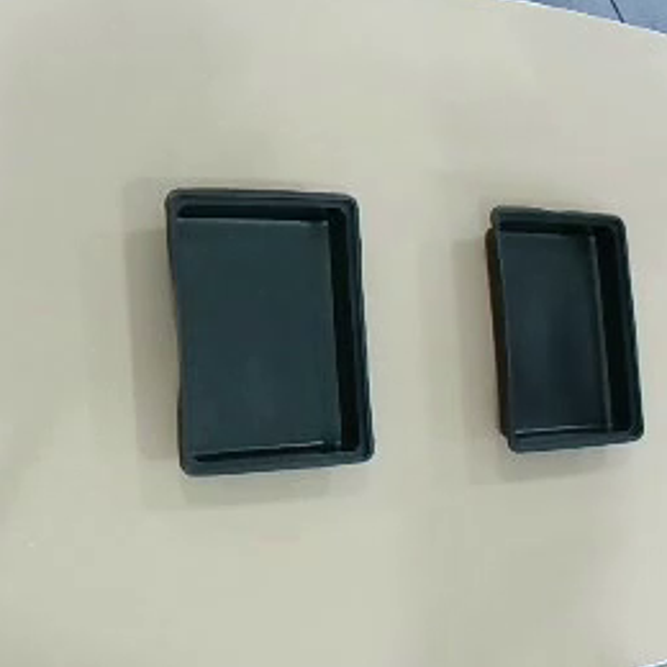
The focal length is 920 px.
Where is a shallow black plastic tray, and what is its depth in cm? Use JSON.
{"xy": [268, 262], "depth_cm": 64.5}
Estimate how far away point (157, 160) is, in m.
0.619
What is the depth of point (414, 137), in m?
0.690
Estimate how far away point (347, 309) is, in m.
0.645
